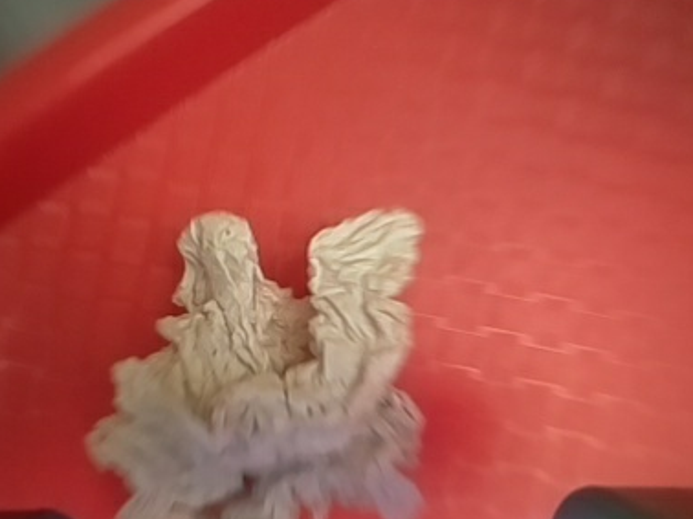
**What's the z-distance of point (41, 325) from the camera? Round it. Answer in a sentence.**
The distance between the lens and point (41, 325) is 11 cm.

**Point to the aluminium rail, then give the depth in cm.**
I can't answer that: there isn't an aluminium rail in the photo.

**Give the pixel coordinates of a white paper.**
(266, 408)

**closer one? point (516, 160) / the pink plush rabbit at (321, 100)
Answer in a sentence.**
I don't see any pink plush rabbit in this image.

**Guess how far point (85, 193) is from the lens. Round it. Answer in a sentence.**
Looking through the camera, point (85, 193) is about 12 cm away.

